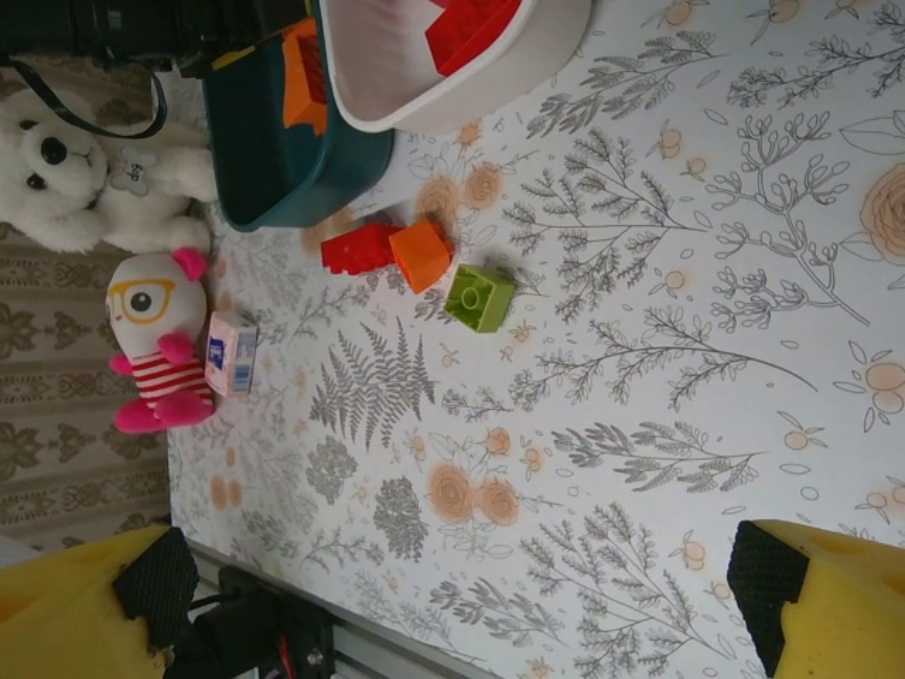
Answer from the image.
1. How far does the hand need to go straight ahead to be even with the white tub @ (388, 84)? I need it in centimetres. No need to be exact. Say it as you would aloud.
thirty-four centimetres
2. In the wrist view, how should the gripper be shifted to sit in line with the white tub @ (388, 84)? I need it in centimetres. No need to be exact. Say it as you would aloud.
left by four centimetres, up by seven centimetres
